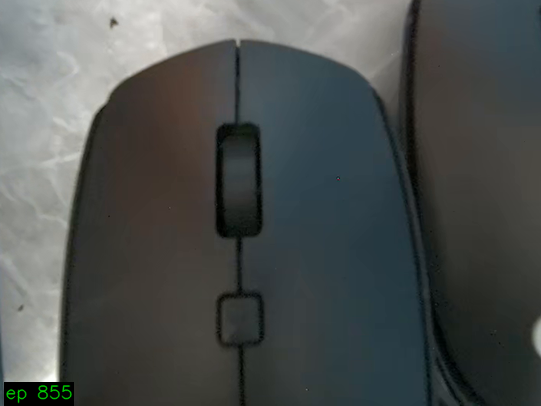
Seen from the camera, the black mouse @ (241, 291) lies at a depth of 0.077 m.
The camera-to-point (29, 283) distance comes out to 0.127 m.
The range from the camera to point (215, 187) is 0.080 m.
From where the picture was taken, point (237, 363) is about 0.075 m away.
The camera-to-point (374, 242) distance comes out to 0.081 m.
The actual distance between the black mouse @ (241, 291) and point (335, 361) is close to 0.016 m.
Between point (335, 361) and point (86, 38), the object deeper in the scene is point (86, 38).
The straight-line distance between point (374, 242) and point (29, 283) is 0.087 m.
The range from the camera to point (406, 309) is 0.080 m.
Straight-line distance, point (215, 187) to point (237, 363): 0.024 m.
